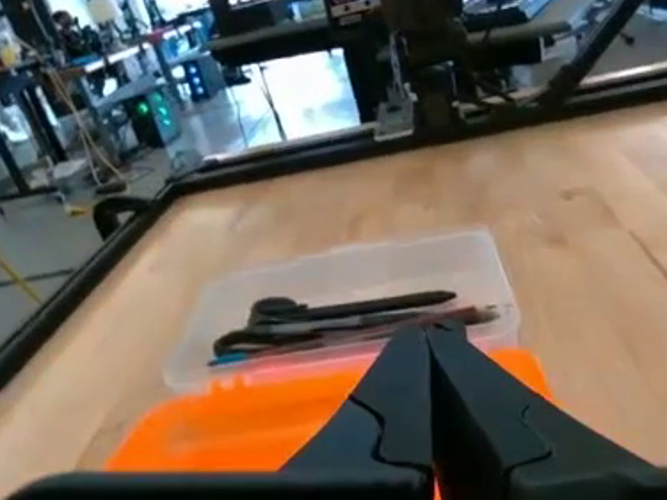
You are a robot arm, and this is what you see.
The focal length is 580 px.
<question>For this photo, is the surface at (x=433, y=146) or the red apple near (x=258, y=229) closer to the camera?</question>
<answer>No red apple in view, so I can't say.</answer>
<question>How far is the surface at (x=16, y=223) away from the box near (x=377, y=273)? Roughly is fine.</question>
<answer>About 371 centimeters.</answer>
